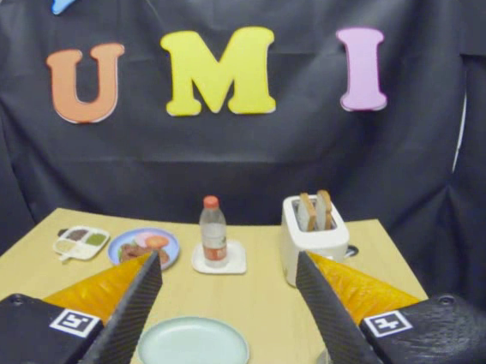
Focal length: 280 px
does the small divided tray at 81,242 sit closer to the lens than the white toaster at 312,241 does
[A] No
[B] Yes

[A]

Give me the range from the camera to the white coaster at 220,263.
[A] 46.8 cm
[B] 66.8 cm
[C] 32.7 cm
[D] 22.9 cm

[B]

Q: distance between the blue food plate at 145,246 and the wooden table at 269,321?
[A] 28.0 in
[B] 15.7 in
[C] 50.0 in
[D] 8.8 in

[B]

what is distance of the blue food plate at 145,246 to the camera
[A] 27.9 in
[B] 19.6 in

[A]

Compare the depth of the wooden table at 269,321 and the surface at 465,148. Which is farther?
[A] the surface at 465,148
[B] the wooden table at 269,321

[A]

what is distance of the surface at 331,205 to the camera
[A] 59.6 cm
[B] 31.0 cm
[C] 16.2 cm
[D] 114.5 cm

[A]

